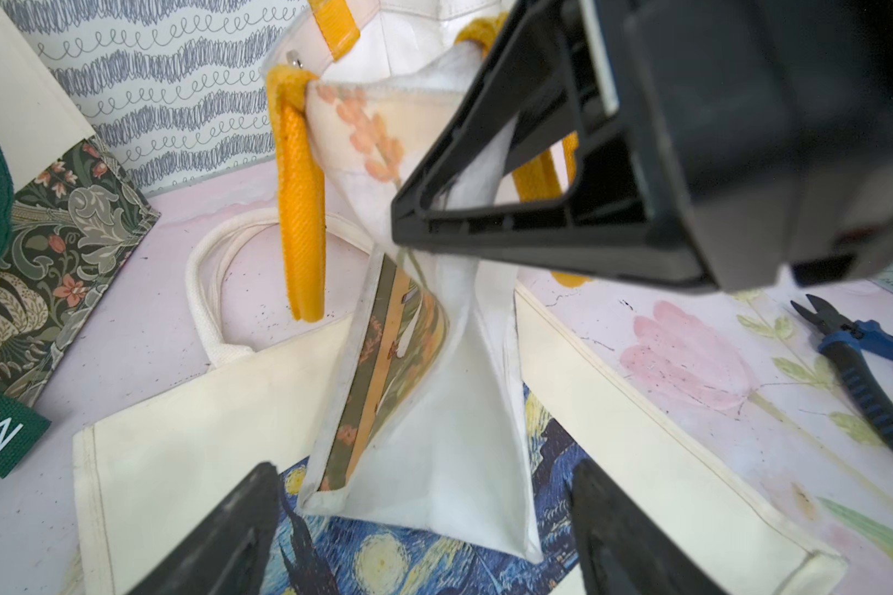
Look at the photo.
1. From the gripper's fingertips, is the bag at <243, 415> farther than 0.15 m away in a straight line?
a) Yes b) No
a)
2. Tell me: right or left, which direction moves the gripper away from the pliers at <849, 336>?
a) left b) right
a)
